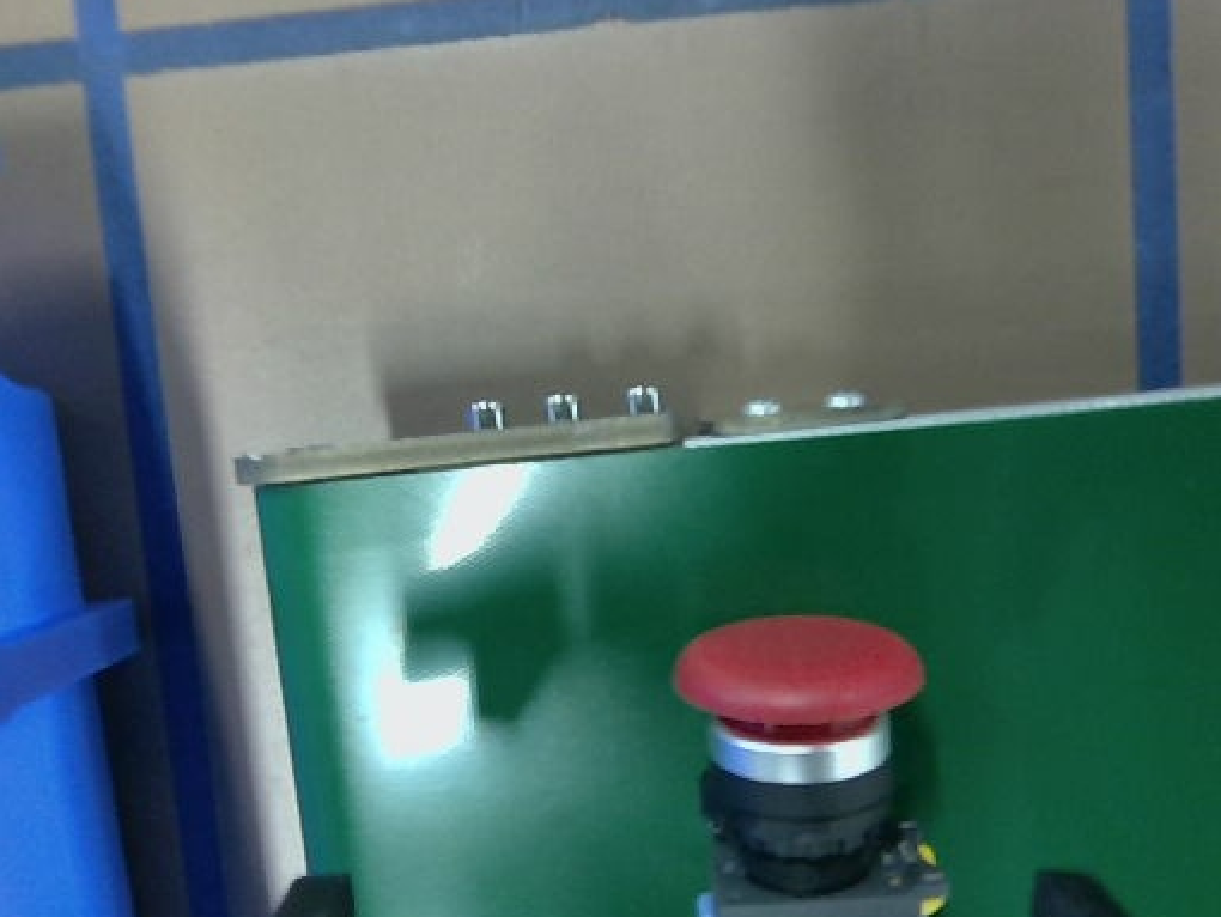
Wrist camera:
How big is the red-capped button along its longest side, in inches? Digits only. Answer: 1.7
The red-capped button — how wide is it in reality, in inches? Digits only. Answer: 0.8
